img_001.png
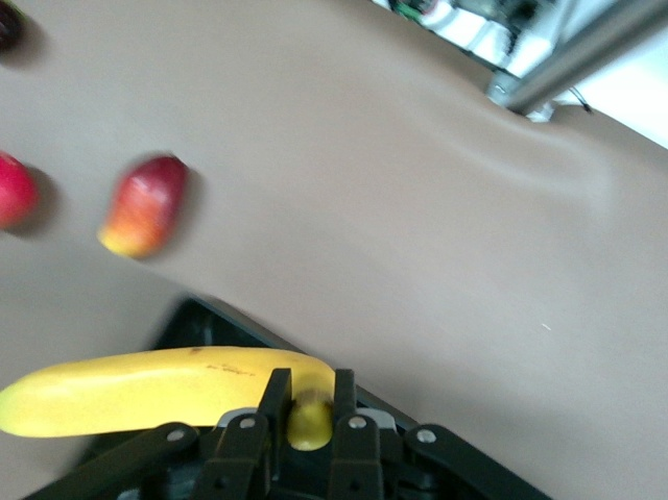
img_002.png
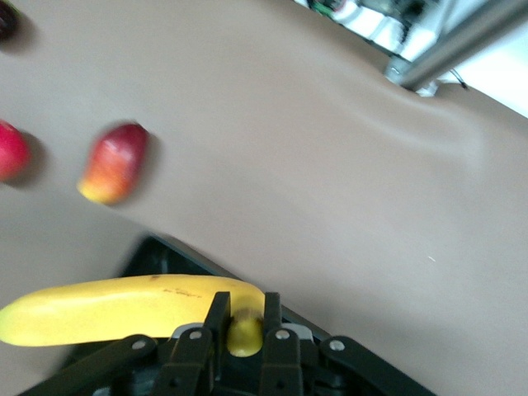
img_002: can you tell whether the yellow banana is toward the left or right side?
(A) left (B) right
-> A
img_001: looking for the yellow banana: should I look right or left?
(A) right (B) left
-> B
